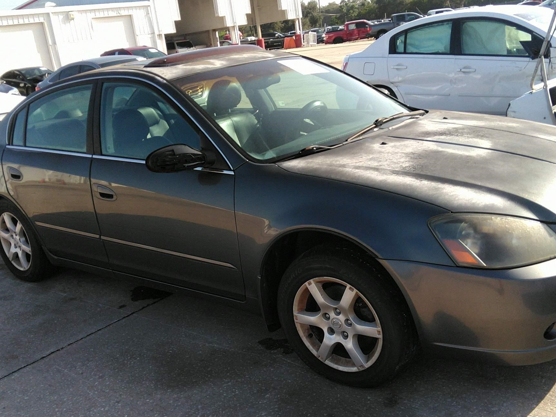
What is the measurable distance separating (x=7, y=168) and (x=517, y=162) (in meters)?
3.69

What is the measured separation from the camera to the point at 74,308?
467 centimetres

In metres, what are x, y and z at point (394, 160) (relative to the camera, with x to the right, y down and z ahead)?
(0.59, -0.24, 3.27)

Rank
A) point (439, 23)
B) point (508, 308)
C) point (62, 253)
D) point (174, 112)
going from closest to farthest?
point (508, 308) → point (174, 112) → point (62, 253) → point (439, 23)

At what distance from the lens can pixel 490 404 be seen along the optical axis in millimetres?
2938

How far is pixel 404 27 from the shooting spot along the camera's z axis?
8640mm

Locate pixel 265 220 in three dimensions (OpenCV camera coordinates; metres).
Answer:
(-0.06, 0.06, 3.26)

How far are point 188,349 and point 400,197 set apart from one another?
1.70 meters

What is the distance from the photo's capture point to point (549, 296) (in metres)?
2.62

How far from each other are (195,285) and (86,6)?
35.2 metres

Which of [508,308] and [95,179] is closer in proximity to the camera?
[508,308]

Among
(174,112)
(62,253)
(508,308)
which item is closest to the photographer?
(508,308)

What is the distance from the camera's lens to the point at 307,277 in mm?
3117

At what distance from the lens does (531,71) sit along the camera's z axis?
7.47m

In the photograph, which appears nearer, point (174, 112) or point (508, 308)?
point (508, 308)

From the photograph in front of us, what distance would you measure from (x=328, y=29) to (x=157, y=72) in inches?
1919

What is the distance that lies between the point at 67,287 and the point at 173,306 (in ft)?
3.70

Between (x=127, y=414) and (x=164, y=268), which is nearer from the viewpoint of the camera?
(x=127, y=414)

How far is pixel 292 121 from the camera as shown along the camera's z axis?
3.87 metres

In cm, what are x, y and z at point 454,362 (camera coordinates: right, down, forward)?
(92, 80, 330)

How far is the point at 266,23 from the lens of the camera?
195ft

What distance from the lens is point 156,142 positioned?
12.8 feet

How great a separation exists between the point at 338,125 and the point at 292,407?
1722 millimetres
